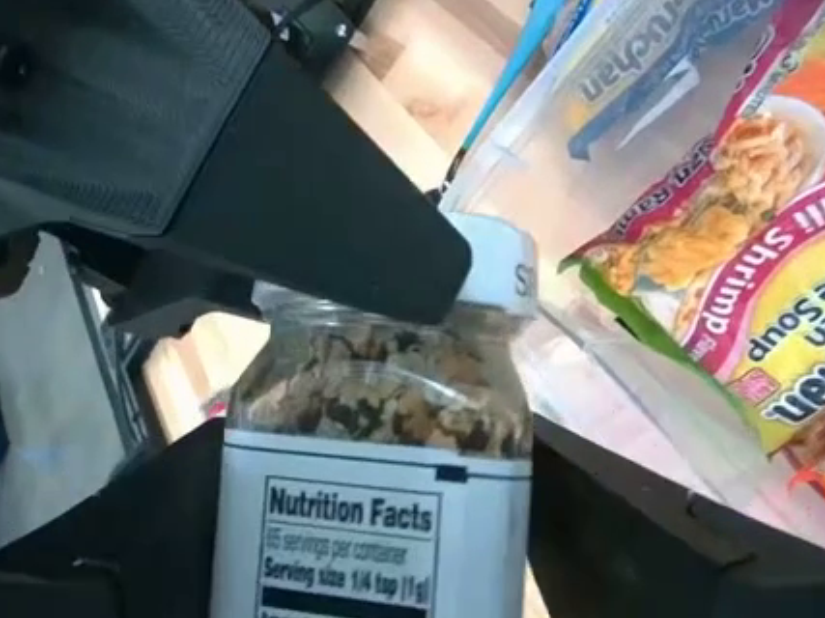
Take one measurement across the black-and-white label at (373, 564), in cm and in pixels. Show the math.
Real size ≈ 4.1 cm
Edges: (218, 552), (520, 577)
Size in pixels = √((520 - 218)² + (577 - 552)²) = 303 px
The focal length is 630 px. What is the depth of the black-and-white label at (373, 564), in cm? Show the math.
Distance from the camera = focal length × real size / size in pixels = 630 × 4.1 / 303 = 8.5 cm
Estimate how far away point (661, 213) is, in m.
0.245
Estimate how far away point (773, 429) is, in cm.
23.3
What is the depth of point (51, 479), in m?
3.085
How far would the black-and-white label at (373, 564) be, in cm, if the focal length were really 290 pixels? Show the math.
Distance from the camera = focal length × real size / size in pixels = 290 × 4.1 / 303 = 3.9 cm
